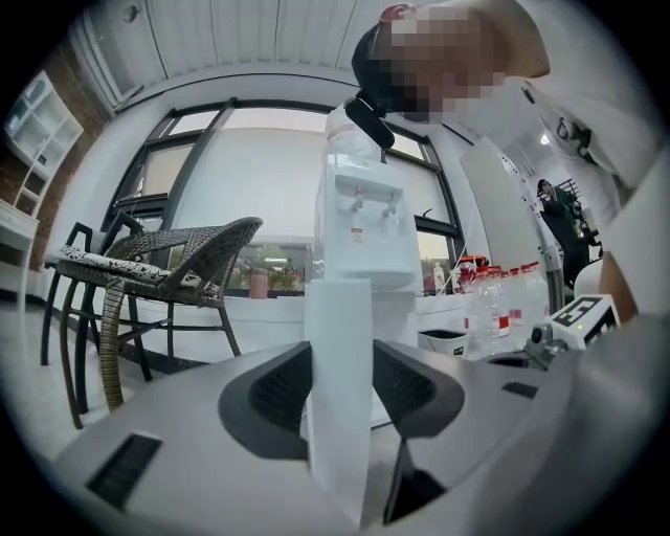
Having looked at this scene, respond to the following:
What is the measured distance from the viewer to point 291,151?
1190 mm

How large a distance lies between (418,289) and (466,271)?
100.3 cm

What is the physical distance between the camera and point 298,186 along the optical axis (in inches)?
44.68

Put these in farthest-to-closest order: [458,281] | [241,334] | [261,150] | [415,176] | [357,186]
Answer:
[415,176]
[261,150]
[458,281]
[241,334]
[357,186]

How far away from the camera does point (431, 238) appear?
1.442 m

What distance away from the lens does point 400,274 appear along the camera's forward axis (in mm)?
382

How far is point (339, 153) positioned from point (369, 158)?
126 mm

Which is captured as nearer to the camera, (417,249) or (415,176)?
(417,249)

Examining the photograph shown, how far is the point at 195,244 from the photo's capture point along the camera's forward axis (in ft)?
0.684

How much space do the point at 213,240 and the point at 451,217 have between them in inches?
75.26

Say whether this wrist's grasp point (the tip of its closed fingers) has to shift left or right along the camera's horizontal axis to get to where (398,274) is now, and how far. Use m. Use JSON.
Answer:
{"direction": "right", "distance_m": 0.140}

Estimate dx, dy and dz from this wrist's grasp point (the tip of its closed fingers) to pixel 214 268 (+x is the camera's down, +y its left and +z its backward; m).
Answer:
(-0.049, 0.244, -0.144)

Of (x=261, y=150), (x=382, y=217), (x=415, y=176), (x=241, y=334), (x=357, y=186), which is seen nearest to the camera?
(x=357, y=186)

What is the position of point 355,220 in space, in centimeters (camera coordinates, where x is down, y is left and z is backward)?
(-13.5, -4.8, -44.9)

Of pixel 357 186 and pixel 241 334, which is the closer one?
pixel 357 186

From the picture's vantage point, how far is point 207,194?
0.949m

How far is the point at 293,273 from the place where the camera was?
1015mm

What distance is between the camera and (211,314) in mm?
558

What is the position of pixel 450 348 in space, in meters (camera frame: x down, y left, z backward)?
(0.339, -0.463, -0.532)

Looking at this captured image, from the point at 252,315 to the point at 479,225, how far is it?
1864mm

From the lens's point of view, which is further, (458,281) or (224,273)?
(458,281)

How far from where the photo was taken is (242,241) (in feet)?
1.044

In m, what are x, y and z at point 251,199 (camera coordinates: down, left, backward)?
(-0.496, 0.643, -1.029)

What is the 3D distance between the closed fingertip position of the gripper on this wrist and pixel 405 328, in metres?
0.400

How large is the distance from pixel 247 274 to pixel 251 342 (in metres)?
0.519

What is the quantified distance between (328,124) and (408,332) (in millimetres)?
951

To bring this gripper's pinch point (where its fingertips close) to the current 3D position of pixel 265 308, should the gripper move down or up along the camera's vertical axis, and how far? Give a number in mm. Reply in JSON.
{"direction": "down", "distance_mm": 121}
